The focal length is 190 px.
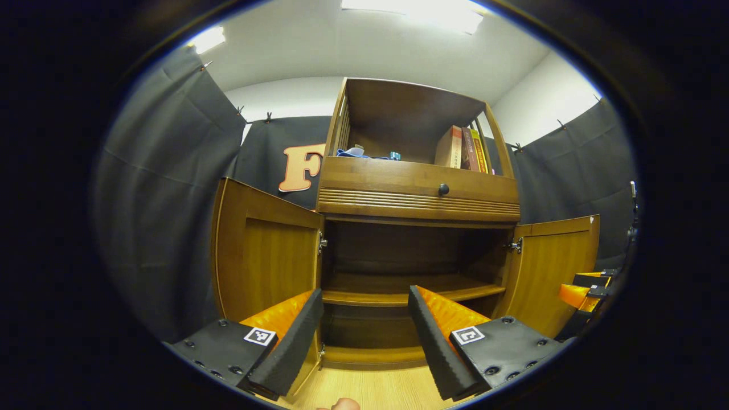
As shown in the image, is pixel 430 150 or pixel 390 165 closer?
pixel 390 165

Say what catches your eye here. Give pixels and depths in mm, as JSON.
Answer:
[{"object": "round dark knob", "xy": [443, 188], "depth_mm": 393}, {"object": "brown wooden double-door shoe cabinet", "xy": [419, 199], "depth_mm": 405}]

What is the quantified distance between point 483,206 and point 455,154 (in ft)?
0.945

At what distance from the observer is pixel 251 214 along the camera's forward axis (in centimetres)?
16.0

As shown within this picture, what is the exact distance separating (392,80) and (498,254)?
0.830 metres

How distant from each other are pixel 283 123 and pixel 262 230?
1.172 meters

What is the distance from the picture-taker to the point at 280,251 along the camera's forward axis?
22.6 centimetres

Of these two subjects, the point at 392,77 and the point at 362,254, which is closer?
the point at 362,254

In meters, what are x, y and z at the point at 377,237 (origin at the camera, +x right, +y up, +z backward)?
(0.056, -0.140, -0.743)

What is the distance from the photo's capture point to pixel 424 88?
0.560 meters

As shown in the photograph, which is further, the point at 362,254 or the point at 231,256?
the point at 362,254

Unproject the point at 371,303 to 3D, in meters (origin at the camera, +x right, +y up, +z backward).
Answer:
(0.018, -0.266, -0.388)

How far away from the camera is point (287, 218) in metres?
0.237

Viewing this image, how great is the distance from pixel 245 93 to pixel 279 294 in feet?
8.922

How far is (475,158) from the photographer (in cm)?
56.8

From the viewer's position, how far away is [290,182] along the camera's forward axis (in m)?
0.903

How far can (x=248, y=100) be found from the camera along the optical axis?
1529mm

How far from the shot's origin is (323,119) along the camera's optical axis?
1.037m
